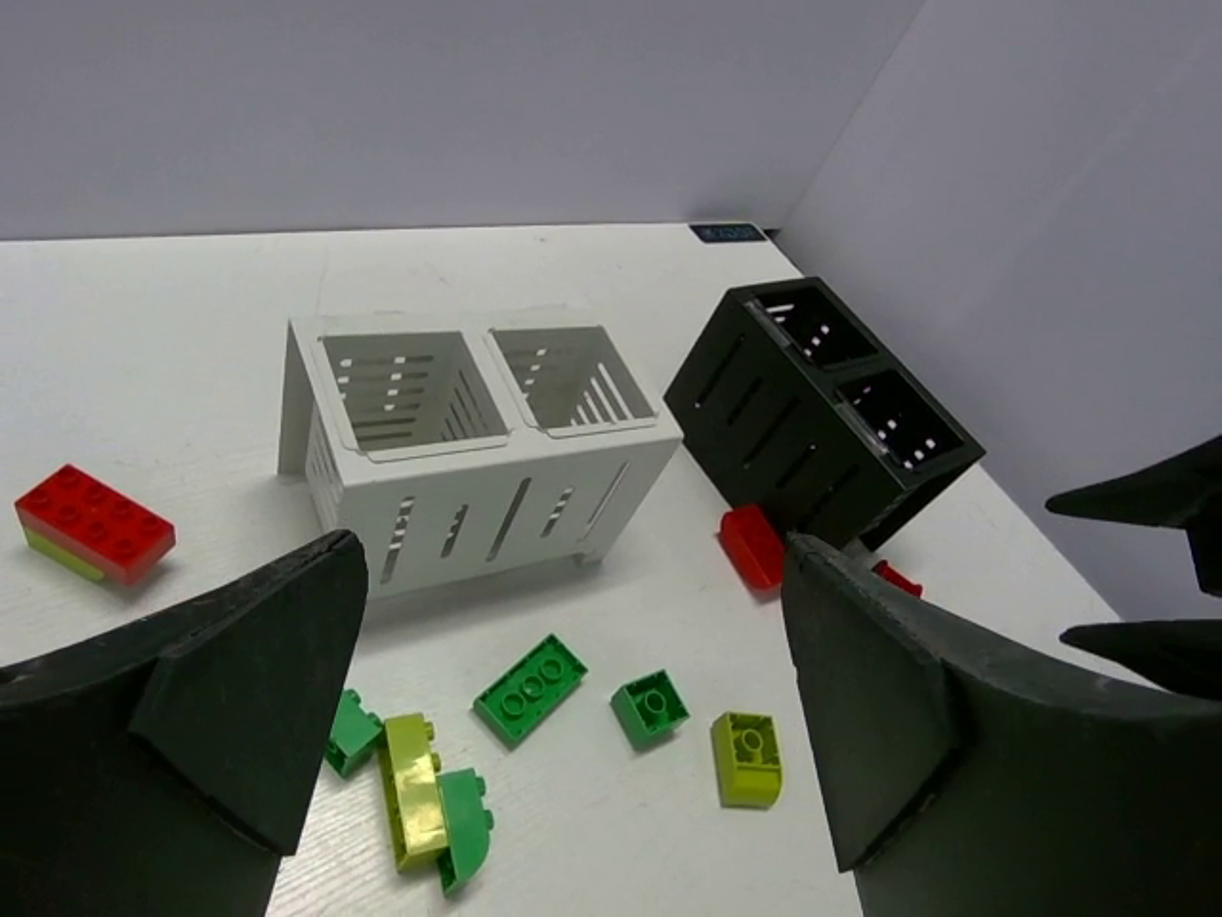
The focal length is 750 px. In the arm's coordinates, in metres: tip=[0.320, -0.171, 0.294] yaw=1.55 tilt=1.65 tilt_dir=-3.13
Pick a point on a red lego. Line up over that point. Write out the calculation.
Red lego: pixel (753, 545)
Where the gripper would land: (365, 903)
Offset right in the image ≈ 0.217 m
Offset up in the image ≈ 0.243 m
Image right, in the arm's axes = (cos(yaw), sin(yaw)) = (cos(1.55), sin(1.55)) = (0.021, 1.000)
Image up, in the arm's axes = (-sin(yaw), cos(yaw)) = (-1.000, 0.021)
Move = offset right × image right + offset up × image up = 0.217 × (0.021, 1.000) + 0.243 × (-1.000, 0.021) = (-0.238, 0.222) m
Target = tip + move = (0.320, -0.171) + (-0.238, 0.222) = (0.082, 0.051) m
Length of the move = √((-0.238)² + 0.222²) = 0.325 m
Lined up before moving (within 0.02 m)? 0.325 ≥ 0.02, so no
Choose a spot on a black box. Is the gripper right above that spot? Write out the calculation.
Black box: pixel (804, 419)
Where the gripper would land: (365, 903)
Offset right in the image ≈ 0.215 m
Offset up in the image ≈ 0.287 m
Image right, in the arm's axes = (cos(yaw), sin(yaw)) = (cos(1.55), sin(1.55)) = (0.021, 1.000)
Image up, in the arm's axes = (-sin(yaw), cos(yaw)) = (-1.000, 0.021)
Move = offset right × image right + offset up × image up = 0.215 × (0.021, 1.000) + 0.287 × (-1.000, 0.021) = (-0.282, 0.221) m
Target = tip + move = (0.320, -0.171) + (-0.282, 0.221) = (0.038, 0.050) m
Length of the move = √((-0.282)² + 0.221²) = 0.358 m
Lined up (within 0.02 m)? 0.358 ≥ 0.02, so no
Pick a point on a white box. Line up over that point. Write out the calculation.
White box: pixel (478, 444)
Where the gripper would land: (365, 903)
Offset right in the image ≈ -0.002 m
Offset up in the image ≈ 0.166 m
Image right, in the arm's axes = (cos(yaw), sin(yaw)) = (cos(1.55), sin(1.55)) = (0.021, 1.000)
Image up, in the arm's axes = (-sin(yaw), cos(yaw)) = (-1.000, 0.021)
Move = offset right × image right + offset up × image up = -0.002 × (0.021, 1.000) + 0.166 × (-1.000, 0.021) = (-0.166, 0.001) m
Target = tip + move = (0.320, -0.171) + (-0.166, 0.001) = (0.154, -0.170) m
Length of the move = √((-0.166)² + 0.001²) = 0.166 m
Lined up before moving (within 0.02 m)? 0.166 ≥ 0.02, so no
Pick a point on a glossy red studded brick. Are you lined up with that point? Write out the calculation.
Glossy red studded brick: pixel (73, 511)
Where the gripper would land: (365, 903)
Offset right in the image ≈ -0.180 m
Offset up in the image ≈ 0.144 m
Image right, in the arm's axes = (cos(yaw), sin(yaw)) = (cos(1.55), sin(1.55)) = (0.021, 1.000)
Image up, in the arm's axes = (-sin(yaw), cos(yaw)) = (-1.000, 0.021)
Move = offset right × image right + offset up × image up = -0.180 × (0.021, 1.000) + 0.144 × (-1.000, 0.021) = (-0.148, -0.177) m
Target = tip + move = (0.320, -0.171) + (-0.148, -0.177) = (0.172, -0.348) m
Length of the move = √((-0.148)² + (-0.177)²) = 0.231 m
Lined up (within 0.02 m)? 0.231 ≥ 0.02, so no
